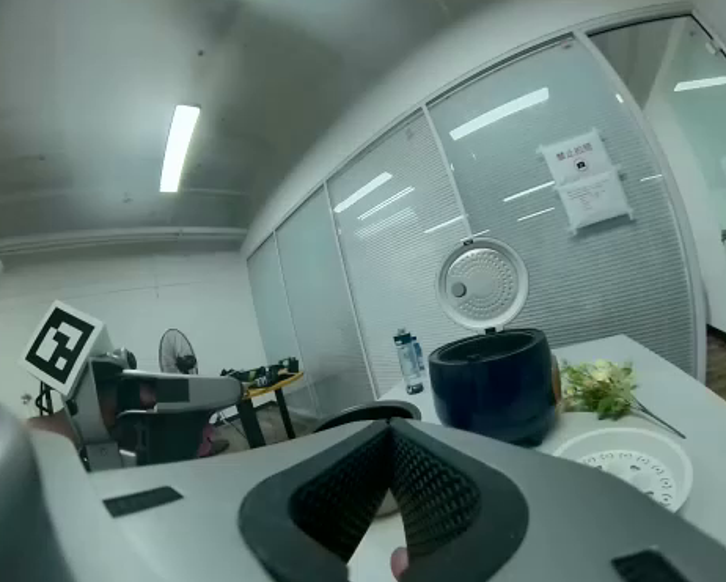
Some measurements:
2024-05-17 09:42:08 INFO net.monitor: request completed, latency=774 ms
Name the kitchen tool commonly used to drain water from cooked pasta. A colander
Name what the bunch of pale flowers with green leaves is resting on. The white table
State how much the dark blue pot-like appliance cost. I can't tell its price from the photo.
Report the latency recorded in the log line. 774 ms
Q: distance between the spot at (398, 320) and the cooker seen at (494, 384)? 1.35 meters
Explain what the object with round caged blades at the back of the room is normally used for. It is a fan, normally used to move air and keep people cool.
